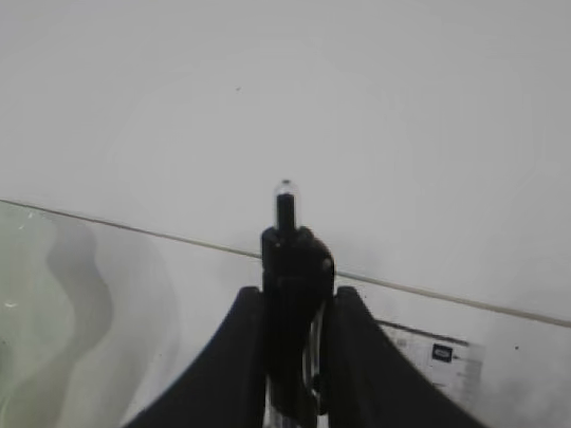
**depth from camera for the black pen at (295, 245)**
4.3 in

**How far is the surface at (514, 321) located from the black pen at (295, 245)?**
8.6 in

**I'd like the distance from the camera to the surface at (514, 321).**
11.1 in

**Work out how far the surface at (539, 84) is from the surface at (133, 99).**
13.5 in

